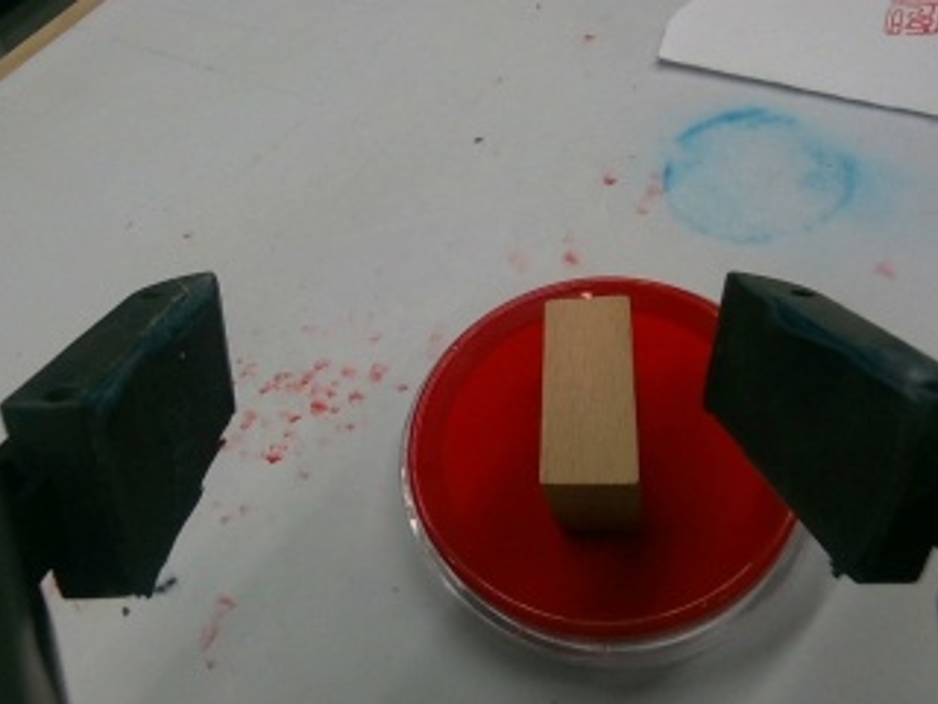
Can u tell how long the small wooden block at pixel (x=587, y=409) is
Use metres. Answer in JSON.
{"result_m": 0.042}
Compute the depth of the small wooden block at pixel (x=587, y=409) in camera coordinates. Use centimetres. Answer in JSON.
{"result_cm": 10.3}
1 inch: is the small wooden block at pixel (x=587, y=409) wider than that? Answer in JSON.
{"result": false}
